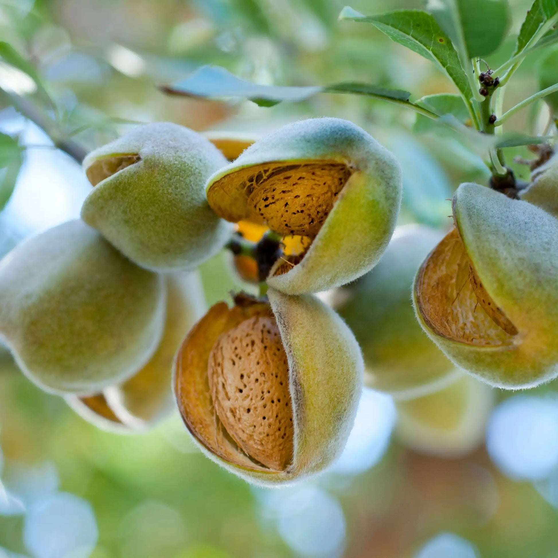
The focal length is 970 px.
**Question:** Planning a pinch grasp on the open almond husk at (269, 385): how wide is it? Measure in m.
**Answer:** About 0.040 m.

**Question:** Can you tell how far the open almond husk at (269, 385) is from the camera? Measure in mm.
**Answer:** Looks like 208 mm.

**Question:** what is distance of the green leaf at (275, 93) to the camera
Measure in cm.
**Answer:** 20.4 cm from the camera.

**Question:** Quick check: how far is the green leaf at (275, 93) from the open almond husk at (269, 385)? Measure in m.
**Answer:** About 0.062 m, straight-line.

